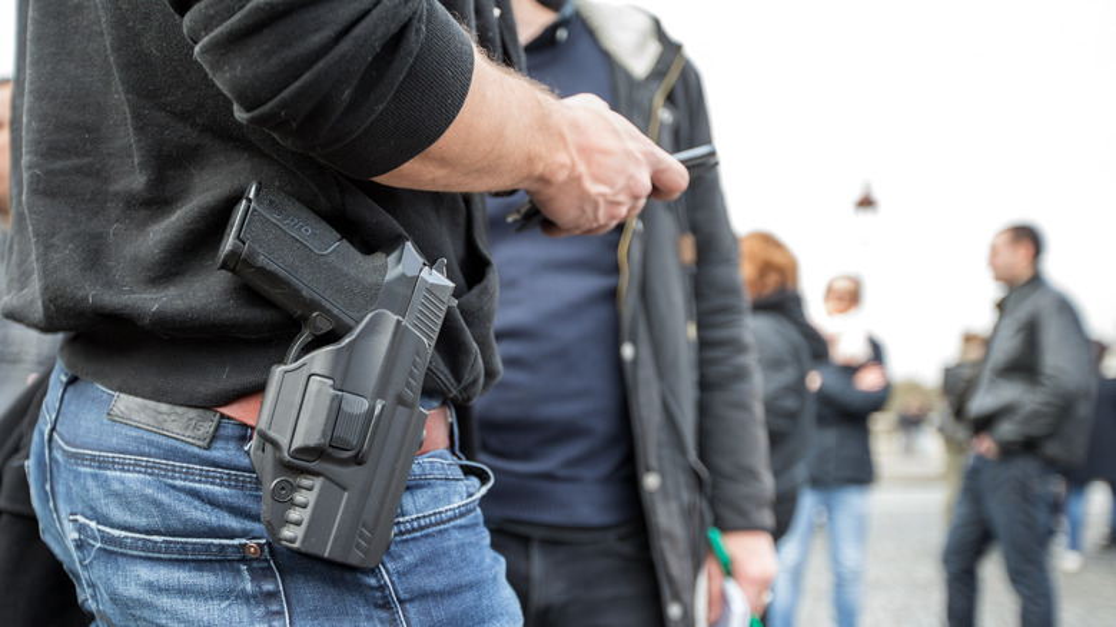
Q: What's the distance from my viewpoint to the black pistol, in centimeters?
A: 54.0 centimeters.
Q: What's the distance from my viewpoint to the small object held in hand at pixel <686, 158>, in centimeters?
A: 71.4 centimeters.
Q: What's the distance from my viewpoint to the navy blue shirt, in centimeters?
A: 93.9 centimeters.
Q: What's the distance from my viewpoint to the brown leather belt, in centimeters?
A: 60.2 centimeters.
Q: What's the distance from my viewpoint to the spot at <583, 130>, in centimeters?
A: 61.0 centimeters.
